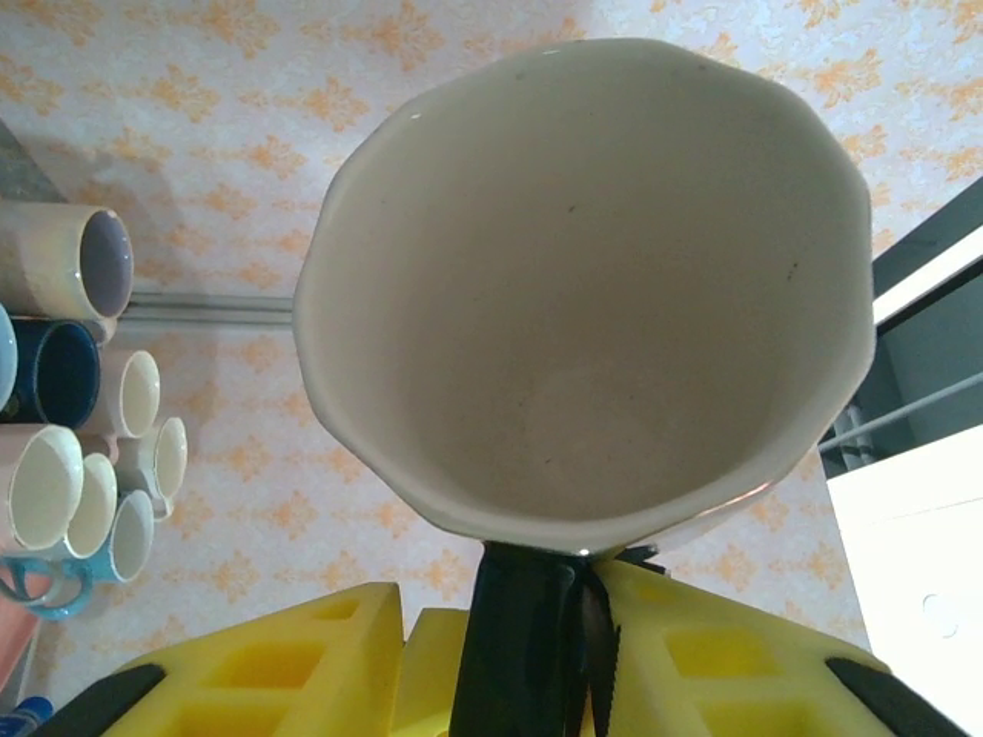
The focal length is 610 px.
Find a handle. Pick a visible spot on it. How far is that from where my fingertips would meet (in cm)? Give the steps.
Where the fingertips would meet: pixel (491, 593), depth ≈ 9.4 cm
Handle: pixel (519, 676), depth ≈ 8.0 cm
Ahead = object depth - fingertip depth = 8.0 - 9.4 = -1.4 cm
Right of the fingertips ≈ 0.4 cm
Down from the fingertips ≈ 0.6 cm
Total distance = √(ahead² + right² + down²) = √((-1.4)² + 0.4² + 0.6²) = 1.6 cm
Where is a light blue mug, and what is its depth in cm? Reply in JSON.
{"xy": [117, 561], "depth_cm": 53.1}
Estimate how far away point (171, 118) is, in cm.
53.0
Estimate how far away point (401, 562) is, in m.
0.731
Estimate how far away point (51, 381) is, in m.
0.488
